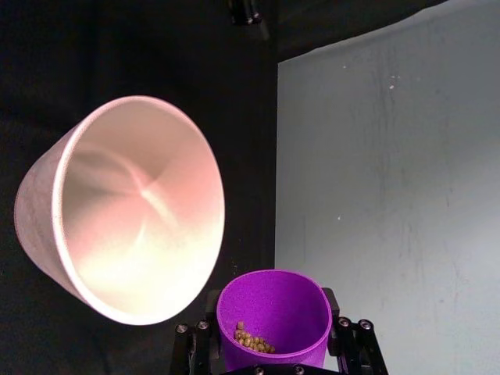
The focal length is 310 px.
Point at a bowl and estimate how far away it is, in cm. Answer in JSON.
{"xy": [126, 212], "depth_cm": 24.9}
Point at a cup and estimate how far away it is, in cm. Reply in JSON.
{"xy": [273, 308], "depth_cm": 16.4}
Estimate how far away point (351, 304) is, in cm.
70.4
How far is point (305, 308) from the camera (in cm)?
15.7
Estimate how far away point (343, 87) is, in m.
0.804
